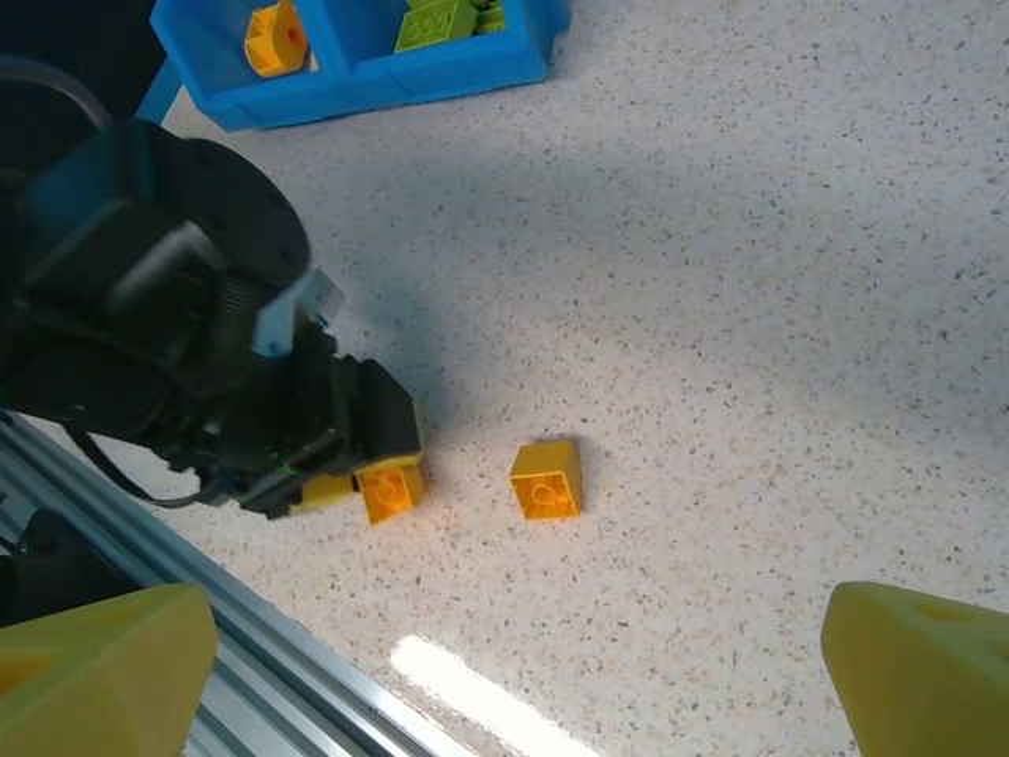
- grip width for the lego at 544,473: 4 centimeters.
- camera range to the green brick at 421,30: 45 centimeters.
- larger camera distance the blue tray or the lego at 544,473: The blue tray.
